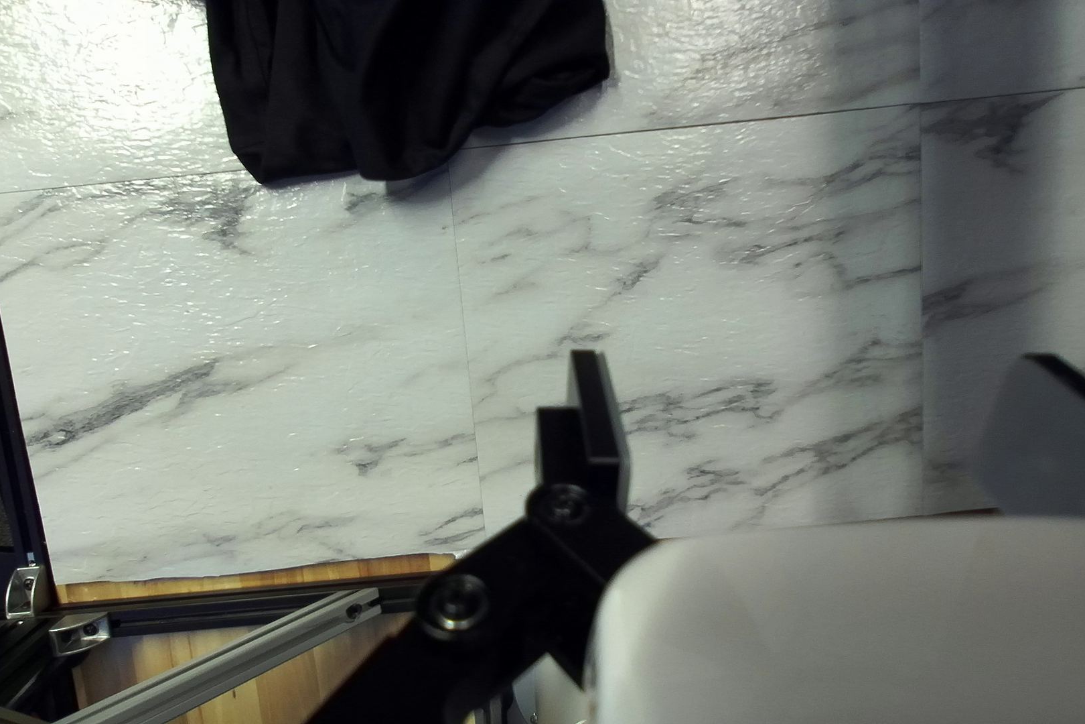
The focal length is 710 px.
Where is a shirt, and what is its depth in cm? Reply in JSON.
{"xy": [403, 80], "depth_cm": 43.5}
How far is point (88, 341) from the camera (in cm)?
47.1
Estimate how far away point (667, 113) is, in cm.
45.2
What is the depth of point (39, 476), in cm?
48.5
